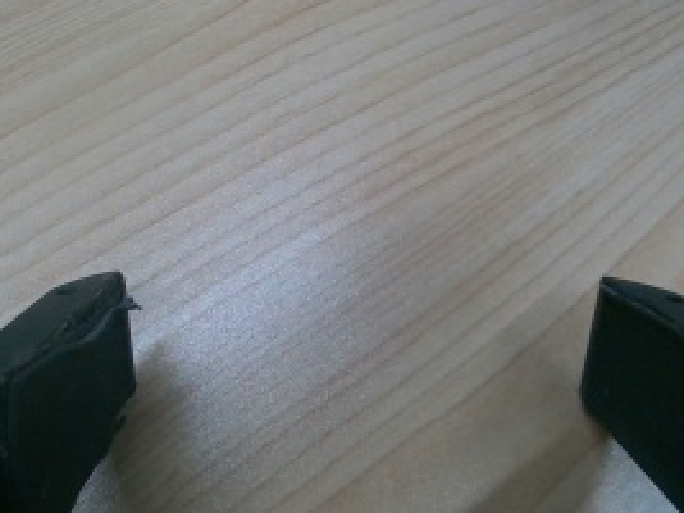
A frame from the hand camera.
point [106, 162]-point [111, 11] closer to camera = Point [106, 162]
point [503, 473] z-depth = 3.8 inches
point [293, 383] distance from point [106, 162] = 2.6 inches
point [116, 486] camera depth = 3.6 inches
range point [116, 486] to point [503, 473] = 2.6 inches
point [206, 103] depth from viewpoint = 5.2 inches
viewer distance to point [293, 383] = 4.0 inches
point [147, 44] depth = 5.6 inches
